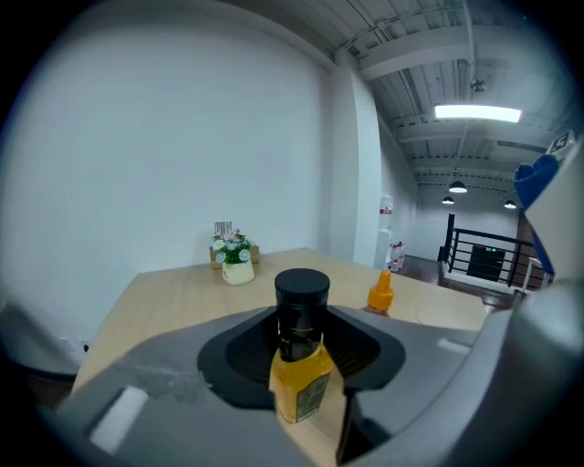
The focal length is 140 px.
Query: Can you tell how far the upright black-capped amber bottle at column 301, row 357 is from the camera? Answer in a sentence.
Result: The upright black-capped amber bottle at column 301, row 357 appears at a camera distance of 0.095 m.
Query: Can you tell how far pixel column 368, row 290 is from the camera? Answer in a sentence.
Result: Pixel column 368, row 290 appears at a camera distance of 0.420 m.
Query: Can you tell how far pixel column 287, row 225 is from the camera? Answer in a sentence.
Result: Pixel column 287, row 225 appears at a camera distance of 0.885 m.
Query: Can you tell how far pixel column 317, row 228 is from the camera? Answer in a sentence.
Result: Pixel column 317, row 228 appears at a camera distance of 1.056 m.
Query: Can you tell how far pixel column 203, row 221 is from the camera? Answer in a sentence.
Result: Pixel column 203, row 221 appears at a camera distance of 0.580 m.
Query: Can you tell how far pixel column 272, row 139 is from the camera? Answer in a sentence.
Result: Pixel column 272, row 139 appears at a camera distance of 0.726 m.
